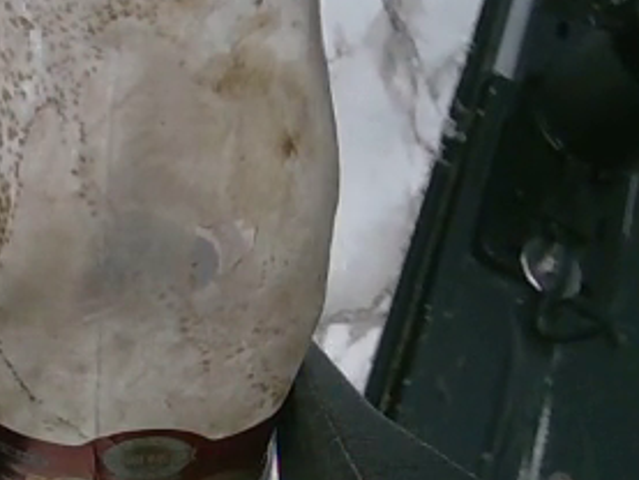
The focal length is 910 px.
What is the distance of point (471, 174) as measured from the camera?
1.421ft

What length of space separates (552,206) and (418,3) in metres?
0.122

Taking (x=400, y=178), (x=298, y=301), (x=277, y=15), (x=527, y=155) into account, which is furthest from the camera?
(x=527, y=155)

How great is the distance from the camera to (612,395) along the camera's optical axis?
0.418 m

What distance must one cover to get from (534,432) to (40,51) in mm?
343

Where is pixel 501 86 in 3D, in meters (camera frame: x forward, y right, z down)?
(0.465, 0.088, -0.075)

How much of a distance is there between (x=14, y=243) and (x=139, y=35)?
0.027m

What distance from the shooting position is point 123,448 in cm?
10.7

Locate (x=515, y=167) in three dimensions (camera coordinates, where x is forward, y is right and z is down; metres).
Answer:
(0.443, 0.090, -0.034)

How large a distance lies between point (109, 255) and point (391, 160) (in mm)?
335

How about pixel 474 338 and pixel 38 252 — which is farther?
pixel 474 338

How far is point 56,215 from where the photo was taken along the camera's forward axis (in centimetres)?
8.9

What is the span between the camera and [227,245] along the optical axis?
0.096 meters

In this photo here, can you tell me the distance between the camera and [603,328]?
0.429m

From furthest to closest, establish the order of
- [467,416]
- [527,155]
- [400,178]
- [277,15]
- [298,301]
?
[527,155] → [400,178] → [467,416] → [298,301] → [277,15]

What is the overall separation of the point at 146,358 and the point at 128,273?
0.47 inches

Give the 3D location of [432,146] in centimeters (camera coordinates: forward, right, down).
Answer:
(43.5, 5.1, -4.3)

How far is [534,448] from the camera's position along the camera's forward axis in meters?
0.387

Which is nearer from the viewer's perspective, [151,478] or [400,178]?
[151,478]

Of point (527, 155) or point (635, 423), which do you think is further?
point (527, 155)

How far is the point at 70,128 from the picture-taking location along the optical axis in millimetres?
84

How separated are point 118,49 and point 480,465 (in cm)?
32.1

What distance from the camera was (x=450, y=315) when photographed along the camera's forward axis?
39.5cm
